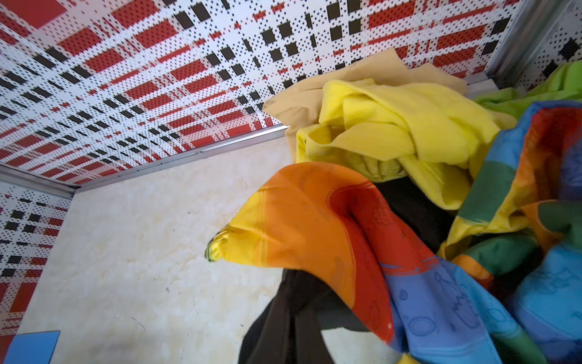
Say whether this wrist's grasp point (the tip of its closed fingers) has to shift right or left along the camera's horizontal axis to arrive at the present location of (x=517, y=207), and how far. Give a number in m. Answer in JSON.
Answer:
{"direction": "right", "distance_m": 0.187}

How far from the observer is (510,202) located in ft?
0.558

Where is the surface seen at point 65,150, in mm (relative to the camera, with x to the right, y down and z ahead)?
(-609, -69, 542)

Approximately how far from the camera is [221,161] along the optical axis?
49.6 centimetres

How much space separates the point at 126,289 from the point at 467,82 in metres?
0.805

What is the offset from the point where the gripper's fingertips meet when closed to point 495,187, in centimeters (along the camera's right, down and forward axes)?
(17.0, -4.3, 7.6)

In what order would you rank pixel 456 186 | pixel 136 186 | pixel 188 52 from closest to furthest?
pixel 456 186, pixel 188 52, pixel 136 186

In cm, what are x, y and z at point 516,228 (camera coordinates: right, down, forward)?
(18.9, 4.1, 17.3)

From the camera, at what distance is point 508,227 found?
0.172 metres

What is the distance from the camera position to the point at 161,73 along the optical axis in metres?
0.384

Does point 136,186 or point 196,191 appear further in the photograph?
point 136,186

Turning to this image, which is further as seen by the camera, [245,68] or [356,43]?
[245,68]

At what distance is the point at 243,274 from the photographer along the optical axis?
0.370 m

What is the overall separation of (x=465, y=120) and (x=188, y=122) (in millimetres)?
530

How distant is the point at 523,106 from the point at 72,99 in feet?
2.508

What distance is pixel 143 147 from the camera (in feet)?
1.869

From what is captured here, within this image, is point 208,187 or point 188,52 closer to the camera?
point 188,52

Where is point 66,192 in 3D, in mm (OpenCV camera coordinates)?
(-750, 45, 669)

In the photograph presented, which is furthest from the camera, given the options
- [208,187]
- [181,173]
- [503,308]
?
[181,173]

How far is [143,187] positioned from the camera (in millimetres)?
552

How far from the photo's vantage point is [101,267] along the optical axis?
1.596 ft

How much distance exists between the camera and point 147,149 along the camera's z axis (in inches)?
22.62

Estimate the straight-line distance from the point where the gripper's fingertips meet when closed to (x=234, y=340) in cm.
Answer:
32.4

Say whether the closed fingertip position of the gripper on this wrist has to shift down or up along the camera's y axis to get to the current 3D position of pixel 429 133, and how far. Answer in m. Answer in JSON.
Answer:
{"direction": "up", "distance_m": 0.091}

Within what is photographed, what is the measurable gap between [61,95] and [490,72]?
2.742 ft

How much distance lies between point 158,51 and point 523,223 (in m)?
0.517

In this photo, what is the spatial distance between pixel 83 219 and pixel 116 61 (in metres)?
0.477
